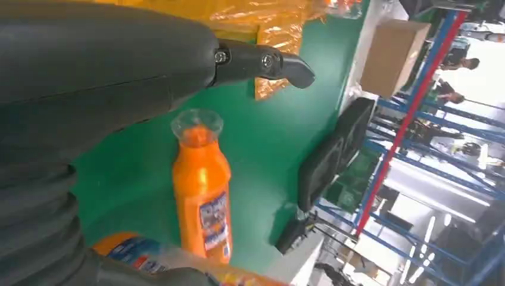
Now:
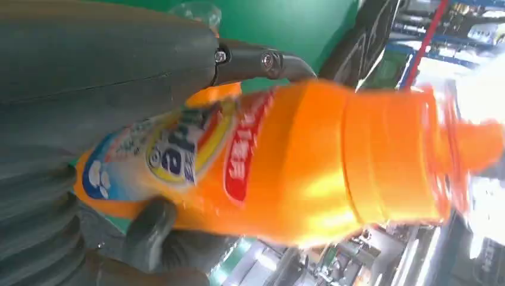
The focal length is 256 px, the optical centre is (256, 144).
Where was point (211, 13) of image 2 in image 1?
[216, 123]
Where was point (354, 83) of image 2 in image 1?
[330, 177]
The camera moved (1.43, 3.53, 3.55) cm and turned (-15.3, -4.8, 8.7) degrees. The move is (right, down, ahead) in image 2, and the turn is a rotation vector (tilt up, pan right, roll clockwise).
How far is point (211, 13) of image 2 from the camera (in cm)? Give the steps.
Same point in image 1: (216, 123)
Lens distortion: small
Without the rotation = (216, 123) rotated by (15.3, 4.8, -8.7) degrees = (228, 57)
Disparity in y = 57 − 13 = 44 px
Pixels from centre = 57 − 144 = -87 px
Depth = (focal length × move down − pixels from centre × move ahead) ÷ disparity = (256 × 3.53 − (-87) × 3.55) ÷ 44 = (903.68 − (-308.85)) ÷ 44 = 1212.53 ÷ 44 = 27.6 cm
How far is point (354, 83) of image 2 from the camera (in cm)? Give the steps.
Same point in image 1: (330, 177)
Lens distortion: small
Without the rotation = (330, 177) rotated by (15.3, 4.8, -8.7) degrees = (354, 95)
Disparity in y = 95 − 83 = 12 px
Pixels from centre = 95 − 144 = -49 px
Depth = (focal length × move down − pixels from centre × move ahead) ÷ disparity = (256 × 3.53 − (-49) × 3.55) ÷ 12 = (903.68 − (-173.95)) ÷ 12 = 1077.63 ÷ 12 = 89.8 cm
